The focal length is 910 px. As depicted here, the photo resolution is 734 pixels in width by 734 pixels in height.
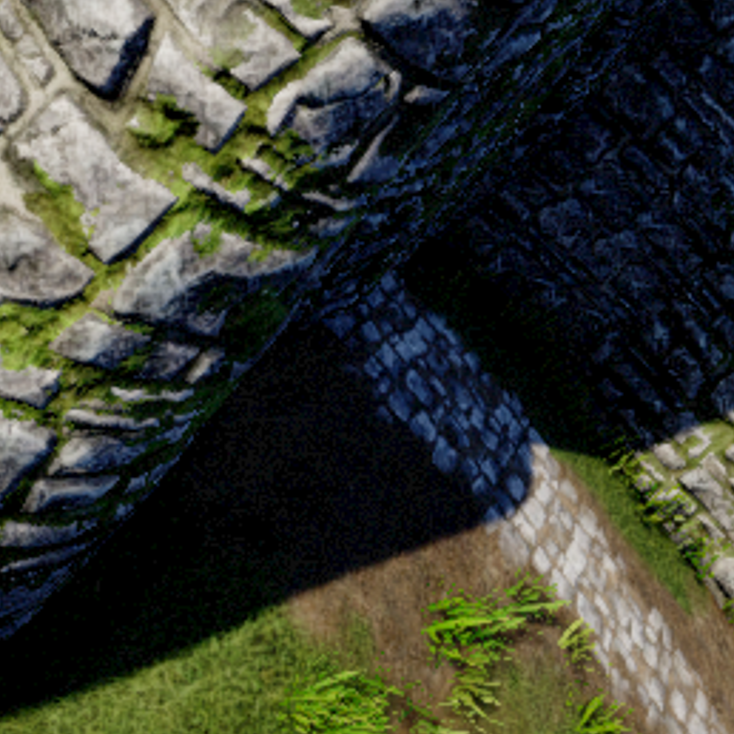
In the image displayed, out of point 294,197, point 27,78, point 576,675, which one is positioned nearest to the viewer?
point 27,78

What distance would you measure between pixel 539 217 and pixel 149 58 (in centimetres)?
830

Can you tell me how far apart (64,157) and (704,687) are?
958 cm

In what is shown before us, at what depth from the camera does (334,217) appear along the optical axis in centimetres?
352

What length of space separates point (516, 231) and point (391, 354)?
113 inches

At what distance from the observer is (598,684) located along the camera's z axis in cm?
882

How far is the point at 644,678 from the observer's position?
9.48 metres

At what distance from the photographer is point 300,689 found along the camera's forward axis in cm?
647

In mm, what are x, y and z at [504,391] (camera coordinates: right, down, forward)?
(1589, 198, 10333)

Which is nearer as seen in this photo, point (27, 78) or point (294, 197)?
point (27, 78)

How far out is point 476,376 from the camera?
10.0 m

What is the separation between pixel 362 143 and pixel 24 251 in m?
1.23

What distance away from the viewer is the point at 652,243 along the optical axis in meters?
10.8

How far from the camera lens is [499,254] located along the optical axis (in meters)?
11.0

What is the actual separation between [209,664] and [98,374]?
326 centimetres

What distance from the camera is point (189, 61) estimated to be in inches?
114

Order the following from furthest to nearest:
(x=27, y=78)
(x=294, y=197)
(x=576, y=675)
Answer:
(x=576, y=675), (x=294, y=197), (x=27, y=78)

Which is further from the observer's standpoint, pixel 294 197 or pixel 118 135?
pixel 294 197

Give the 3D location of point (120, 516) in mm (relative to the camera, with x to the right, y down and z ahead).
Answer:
(-1124, 647, 4489)

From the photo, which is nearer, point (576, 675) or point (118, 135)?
point (118, 135)

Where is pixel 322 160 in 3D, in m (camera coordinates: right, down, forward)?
(-0.15, -0.76, 3.22)

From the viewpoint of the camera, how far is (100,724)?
5.79m

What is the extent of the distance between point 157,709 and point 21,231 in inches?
147
